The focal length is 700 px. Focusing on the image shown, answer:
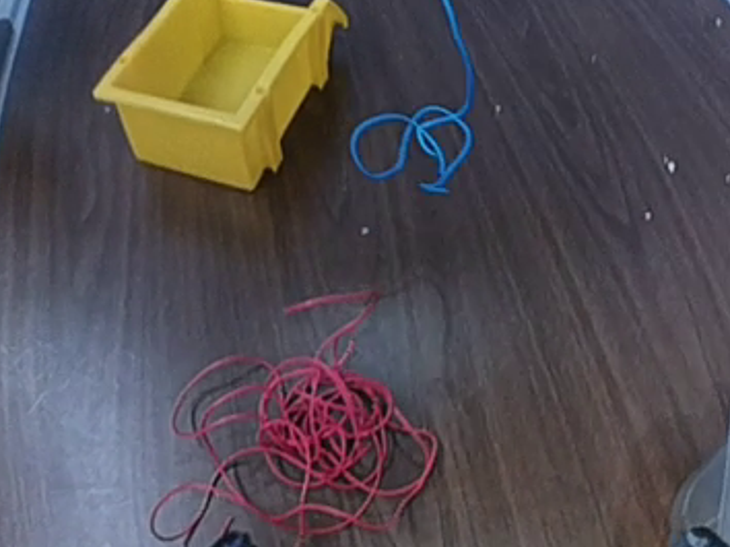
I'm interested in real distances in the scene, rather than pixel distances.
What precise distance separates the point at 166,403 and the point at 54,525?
10.3 centimetres

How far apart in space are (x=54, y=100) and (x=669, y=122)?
51.3 cm

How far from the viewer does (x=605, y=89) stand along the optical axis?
21.03 inches

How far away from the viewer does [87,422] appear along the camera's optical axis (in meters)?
0.403

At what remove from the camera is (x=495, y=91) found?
0.535 metres

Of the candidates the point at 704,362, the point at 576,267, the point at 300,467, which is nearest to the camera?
the point at 300,467

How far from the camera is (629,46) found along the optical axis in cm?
56.4

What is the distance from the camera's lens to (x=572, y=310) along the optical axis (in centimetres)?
43.2

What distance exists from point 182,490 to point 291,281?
150 mm

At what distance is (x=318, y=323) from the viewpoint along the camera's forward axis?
1.426 feet

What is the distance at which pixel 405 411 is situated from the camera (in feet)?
1.322

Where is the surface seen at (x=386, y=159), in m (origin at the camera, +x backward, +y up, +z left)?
(-0.501, 0.082, -0.015)

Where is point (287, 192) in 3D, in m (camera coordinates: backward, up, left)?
(-0.489, 0.056, 0.054)

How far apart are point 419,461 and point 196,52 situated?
35.8 cm

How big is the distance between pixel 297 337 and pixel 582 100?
0.970ft

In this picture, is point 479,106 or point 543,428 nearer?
point 543,428

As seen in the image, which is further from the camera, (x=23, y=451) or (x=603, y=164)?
(x=603, y=164)

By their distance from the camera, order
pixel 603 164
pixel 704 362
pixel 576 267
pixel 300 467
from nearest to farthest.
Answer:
pixel 300 467, pixel 704 362, pixel 576 267, pixel 603 164

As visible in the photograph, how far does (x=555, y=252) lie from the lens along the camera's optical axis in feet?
1.494

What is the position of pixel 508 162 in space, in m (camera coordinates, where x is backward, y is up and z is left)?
(-0.496, 0.081, -0.104)

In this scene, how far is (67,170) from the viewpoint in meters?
0.508

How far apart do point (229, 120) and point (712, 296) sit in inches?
13.23

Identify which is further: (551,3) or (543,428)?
(551,3)
